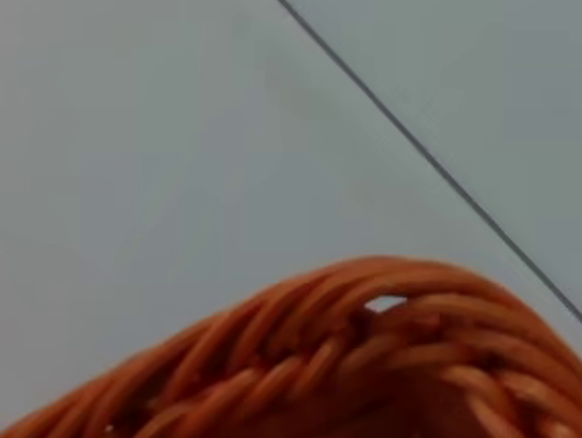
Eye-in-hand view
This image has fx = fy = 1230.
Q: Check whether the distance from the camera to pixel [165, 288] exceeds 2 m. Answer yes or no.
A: no
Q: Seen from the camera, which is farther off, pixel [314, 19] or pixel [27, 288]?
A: pixel [27, 288]
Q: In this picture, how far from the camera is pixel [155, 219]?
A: 0.718 m
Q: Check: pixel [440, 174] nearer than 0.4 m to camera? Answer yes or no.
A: no
